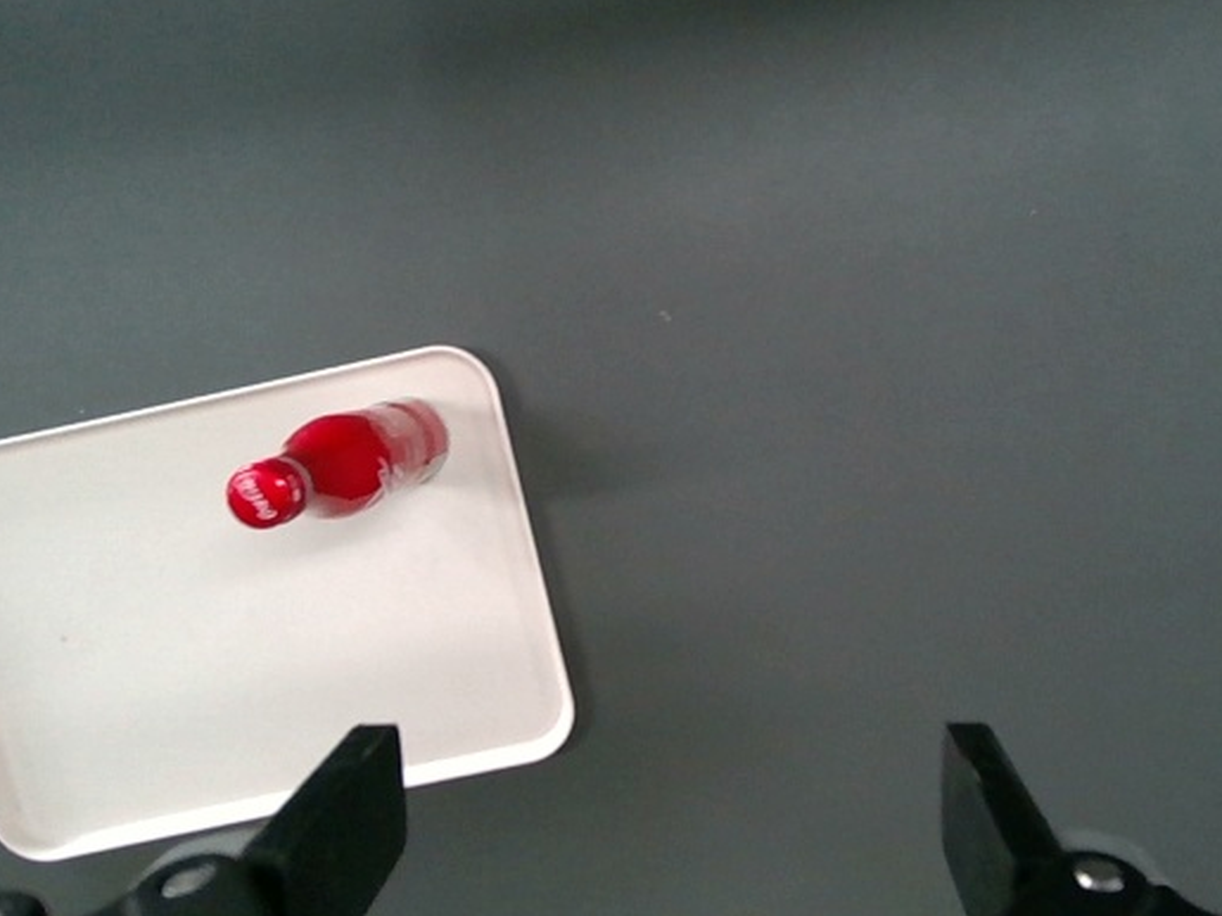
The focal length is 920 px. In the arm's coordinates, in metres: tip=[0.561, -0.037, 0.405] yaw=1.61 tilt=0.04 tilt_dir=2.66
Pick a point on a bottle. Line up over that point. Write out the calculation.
Bottle: pixel (342, 461)
Where the gripper would land: (694, 451)
Offset right in the picture ≈ -0.166 m
Offset up in the picture ≈ 0.014 m
Picture right, in the arm's axes = (cos(yaw), sin(yaw)) = (cos(1.61), sin(1.61)) = (-0.039, 0.999)
Picture up, in the arm's axes = (-sin(yaw), cos(yaw)) = (-0.999, -0.039)
Move = offset right × picture right + offset up × picture up = -0.166 × (-0.039, 0.999) + 0.014 × (-0.999, -0.039) = (-0.008, -0.166) m
Goal = tip + move = (0.561, -0.037) + (-0.008, -0.166) = (0.553, -0.203) m
Length of the move = √((-0.008)² + (-0.166)²) = 0.166 m
Lined up already (within 0.02 m)? 0.166 ≥ 0.02, so no
